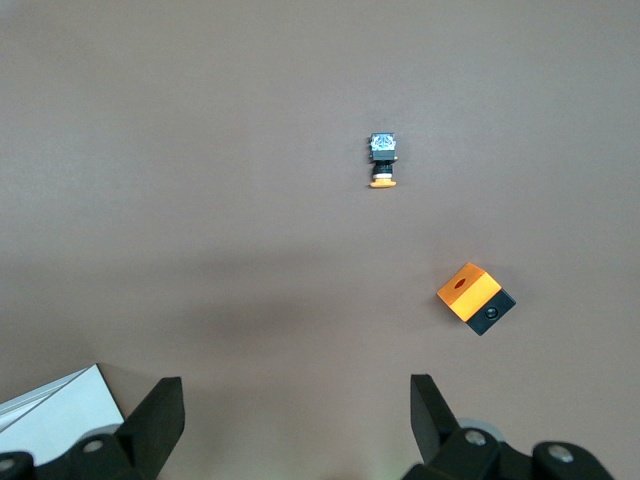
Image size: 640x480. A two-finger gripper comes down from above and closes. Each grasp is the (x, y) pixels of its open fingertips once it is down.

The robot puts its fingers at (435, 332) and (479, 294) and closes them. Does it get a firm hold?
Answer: No

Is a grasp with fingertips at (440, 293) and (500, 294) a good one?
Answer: No

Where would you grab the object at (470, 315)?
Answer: [[458, 322], [494, 275]]

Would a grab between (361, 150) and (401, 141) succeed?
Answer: Yes

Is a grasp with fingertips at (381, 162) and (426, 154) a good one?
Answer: No

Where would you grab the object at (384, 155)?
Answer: [[364, 161], [401, 159]]

